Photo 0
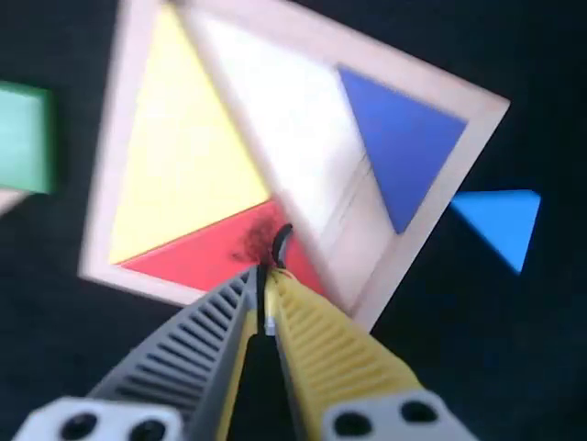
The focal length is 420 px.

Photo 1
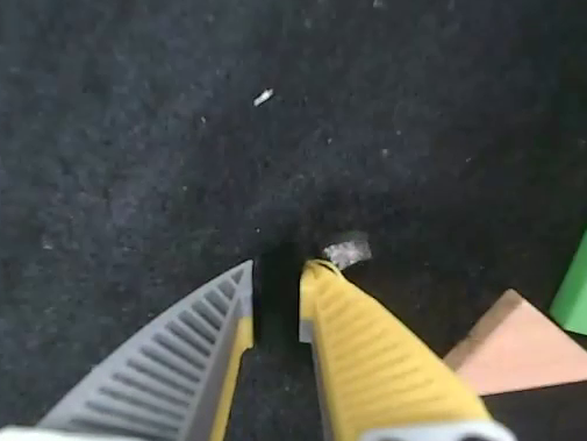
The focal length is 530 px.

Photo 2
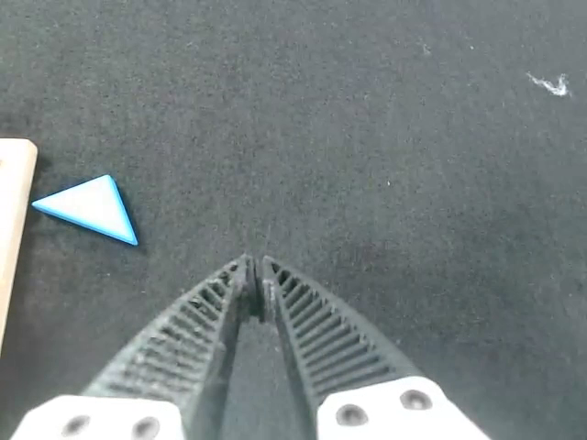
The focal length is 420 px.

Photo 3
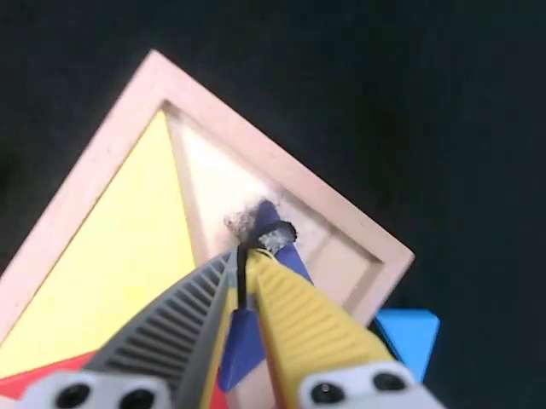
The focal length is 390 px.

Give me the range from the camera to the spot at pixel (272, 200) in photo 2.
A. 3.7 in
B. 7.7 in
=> B
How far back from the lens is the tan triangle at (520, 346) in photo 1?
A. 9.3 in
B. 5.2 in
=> B
